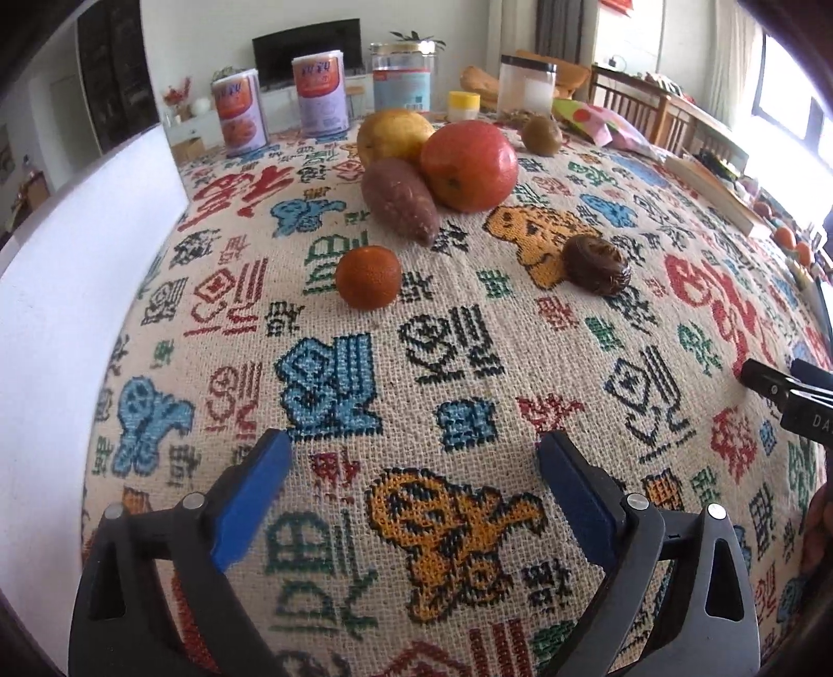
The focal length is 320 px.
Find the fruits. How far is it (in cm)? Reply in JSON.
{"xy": [469, 163], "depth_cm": 16.9}
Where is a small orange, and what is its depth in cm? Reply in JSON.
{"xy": [369, 277], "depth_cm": 13.9}
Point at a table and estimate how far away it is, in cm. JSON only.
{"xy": [469, 365], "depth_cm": 13.5}
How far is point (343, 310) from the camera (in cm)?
15.6
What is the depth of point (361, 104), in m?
1.981
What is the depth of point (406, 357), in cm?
13.9
